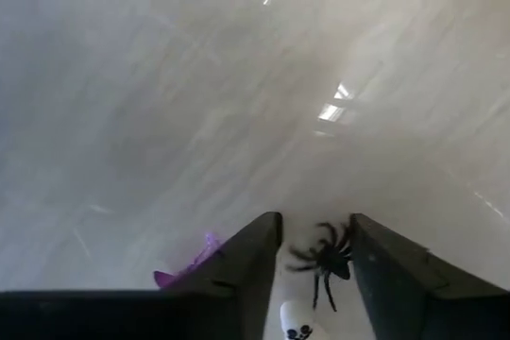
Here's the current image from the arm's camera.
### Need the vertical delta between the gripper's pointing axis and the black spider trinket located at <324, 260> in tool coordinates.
Roughly 0.1 centimetres down.

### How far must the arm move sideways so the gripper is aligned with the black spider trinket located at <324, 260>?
Approximately 0.2 centimetres right.

